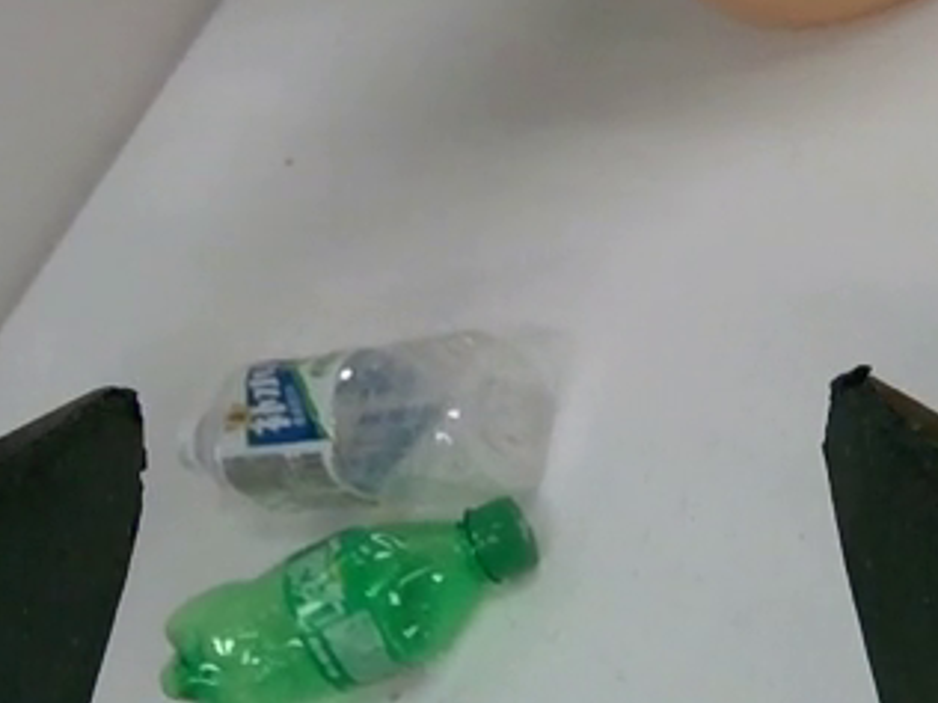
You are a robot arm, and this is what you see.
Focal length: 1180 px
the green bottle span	16.6cm
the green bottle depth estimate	45.5cm
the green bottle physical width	5.8cm
